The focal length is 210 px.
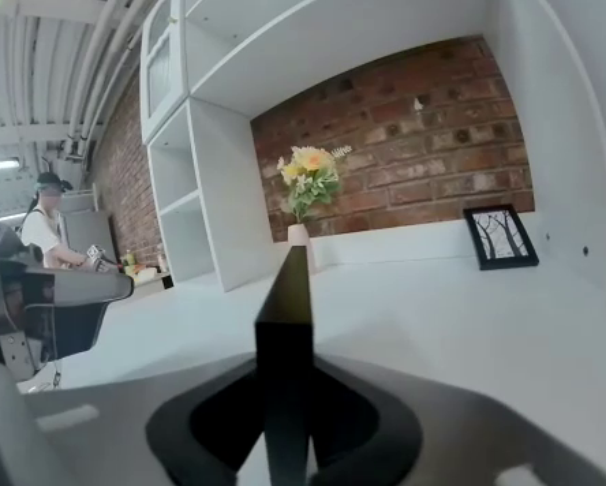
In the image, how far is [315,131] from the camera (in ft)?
1.96

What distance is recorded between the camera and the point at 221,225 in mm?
475

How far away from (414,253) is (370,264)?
0.348 feet

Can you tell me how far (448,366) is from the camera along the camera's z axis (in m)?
0.14

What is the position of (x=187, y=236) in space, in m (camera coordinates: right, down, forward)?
(-0.402, -0.023, 0.653)

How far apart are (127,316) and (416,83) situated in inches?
37.09

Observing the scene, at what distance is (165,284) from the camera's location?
1099 millimetres

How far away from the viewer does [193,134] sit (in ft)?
1.37

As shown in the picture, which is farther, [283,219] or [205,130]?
[283,219]

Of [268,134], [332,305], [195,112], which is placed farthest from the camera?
[268,134]

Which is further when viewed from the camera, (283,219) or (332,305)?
(283,219)

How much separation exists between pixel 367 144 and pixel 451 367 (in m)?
0.55

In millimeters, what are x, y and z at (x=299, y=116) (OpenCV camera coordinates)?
(-6, -408, 608)

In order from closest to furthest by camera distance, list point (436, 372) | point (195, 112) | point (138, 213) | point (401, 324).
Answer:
point (436, 372) → point (401, 324) → point (195, 112) → point (138, 213)

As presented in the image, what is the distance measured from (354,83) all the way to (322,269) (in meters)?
0.54

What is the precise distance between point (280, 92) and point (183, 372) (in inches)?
25.49

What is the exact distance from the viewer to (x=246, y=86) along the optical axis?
1.440 feet

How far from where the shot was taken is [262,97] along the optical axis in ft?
1.66

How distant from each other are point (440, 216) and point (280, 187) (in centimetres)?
49.6

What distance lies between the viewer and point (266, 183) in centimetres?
71.8

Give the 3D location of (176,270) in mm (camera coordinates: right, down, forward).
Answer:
(-418, 92, 605)

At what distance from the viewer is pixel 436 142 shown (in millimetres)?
455
